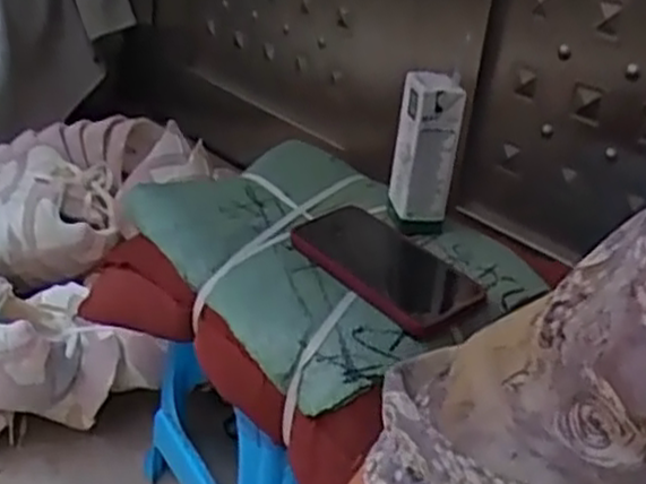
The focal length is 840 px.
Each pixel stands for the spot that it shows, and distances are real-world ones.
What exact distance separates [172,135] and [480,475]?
3.028 feet

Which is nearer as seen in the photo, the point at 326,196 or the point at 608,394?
the point at 608,394

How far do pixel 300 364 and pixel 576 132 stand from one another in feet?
1.947

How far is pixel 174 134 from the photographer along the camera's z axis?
1.163m

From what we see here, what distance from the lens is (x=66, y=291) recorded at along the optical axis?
102.9 centimetres

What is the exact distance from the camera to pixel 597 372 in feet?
0.915

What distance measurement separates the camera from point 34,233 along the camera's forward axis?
108.6 centimetres

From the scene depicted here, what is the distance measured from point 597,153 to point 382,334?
1.697ft

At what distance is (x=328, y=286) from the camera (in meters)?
0.694

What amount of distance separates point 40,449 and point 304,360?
0.487 m

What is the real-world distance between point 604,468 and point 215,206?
573mm

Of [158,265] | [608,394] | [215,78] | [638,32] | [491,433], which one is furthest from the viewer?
[215,78]

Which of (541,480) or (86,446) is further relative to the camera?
(86,446)

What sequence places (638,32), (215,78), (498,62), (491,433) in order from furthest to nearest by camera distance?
(215,78) > (498,62) > (638,32) > (491,433)

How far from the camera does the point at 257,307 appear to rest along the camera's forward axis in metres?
0.688

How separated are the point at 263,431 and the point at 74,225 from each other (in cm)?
53.0

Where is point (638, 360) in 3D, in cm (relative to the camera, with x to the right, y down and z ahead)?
(9.9, 3.7, 26.7)

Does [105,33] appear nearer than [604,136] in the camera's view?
No

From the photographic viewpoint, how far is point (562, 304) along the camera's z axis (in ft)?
0.989

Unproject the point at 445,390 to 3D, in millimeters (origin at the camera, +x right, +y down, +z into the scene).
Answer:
(49, 60, 339)

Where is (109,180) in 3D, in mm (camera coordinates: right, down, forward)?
(-305, -88, 1191)

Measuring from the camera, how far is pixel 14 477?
3.051 ft

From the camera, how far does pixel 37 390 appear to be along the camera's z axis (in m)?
0.865
